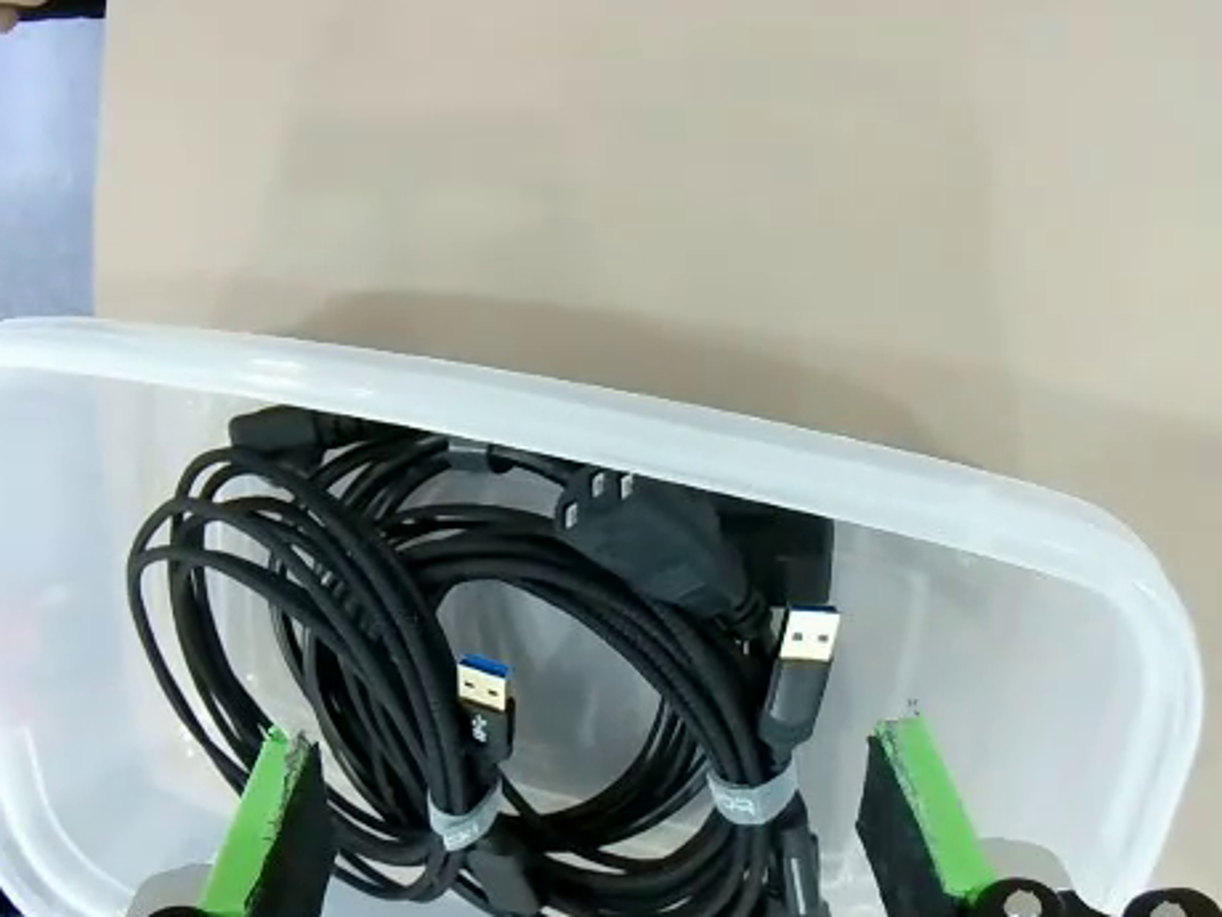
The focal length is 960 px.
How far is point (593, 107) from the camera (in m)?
0.262
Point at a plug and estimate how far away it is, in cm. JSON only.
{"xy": [649, 530], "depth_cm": 19.3}
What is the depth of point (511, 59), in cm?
26.5
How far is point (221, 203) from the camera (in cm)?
30.7
